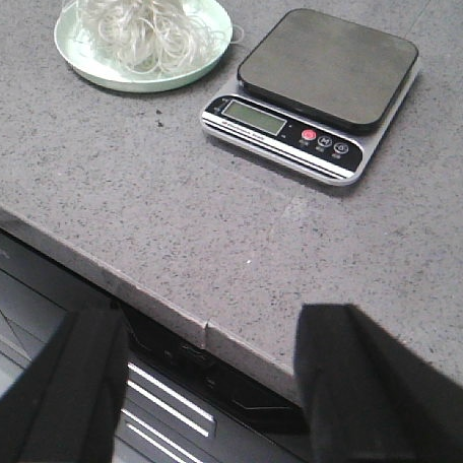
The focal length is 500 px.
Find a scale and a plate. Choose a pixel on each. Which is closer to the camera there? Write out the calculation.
Scale: pixel (310, 103), depth: about 42.8 cm
Plate: pixel (95, 67), depth: about 49.6 cm
Depths: 42.8 < 49.6
Closer to the camera: scale
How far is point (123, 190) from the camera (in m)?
0.410
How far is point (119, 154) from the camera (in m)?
0.436
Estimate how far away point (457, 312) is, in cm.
34.6
